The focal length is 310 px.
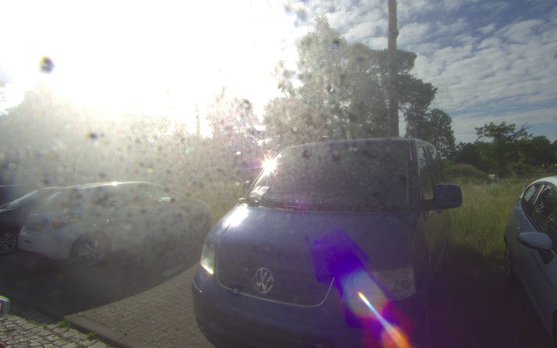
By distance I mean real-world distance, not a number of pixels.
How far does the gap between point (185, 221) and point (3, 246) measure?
3.82m

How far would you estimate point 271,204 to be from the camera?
110 inches

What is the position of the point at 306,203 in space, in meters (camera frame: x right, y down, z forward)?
(0.23, 0.23, 2.53)

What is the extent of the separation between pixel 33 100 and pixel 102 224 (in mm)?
21573

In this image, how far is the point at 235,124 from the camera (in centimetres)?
6472

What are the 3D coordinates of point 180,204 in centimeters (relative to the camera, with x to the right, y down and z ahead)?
(-222, 66, 696)

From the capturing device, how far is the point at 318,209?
99.3 inches

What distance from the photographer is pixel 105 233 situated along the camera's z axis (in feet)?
18.7

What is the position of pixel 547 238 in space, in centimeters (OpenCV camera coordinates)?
(216, 50, 243)

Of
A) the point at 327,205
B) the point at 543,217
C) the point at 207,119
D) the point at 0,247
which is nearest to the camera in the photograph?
the point at 327,205

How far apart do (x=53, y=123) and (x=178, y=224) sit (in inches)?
738

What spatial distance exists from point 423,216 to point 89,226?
5.39m

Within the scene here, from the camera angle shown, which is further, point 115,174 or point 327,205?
point 115,174

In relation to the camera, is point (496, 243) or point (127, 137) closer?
point (496, 243)

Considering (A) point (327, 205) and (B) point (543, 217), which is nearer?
(A) point (327, 205)

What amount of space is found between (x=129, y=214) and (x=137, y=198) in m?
0.41

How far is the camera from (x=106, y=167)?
37062 mm

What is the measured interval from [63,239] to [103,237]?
2.08ft

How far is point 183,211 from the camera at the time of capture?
7108mm

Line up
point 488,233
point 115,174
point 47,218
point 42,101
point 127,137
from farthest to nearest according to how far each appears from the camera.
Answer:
1. point 115,174
2. point 127,137
3. point 42,101
4. point 488,233
5. point 47,218

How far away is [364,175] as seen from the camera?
5.55 m

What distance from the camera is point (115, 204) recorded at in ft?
19.4

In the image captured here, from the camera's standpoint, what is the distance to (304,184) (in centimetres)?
412
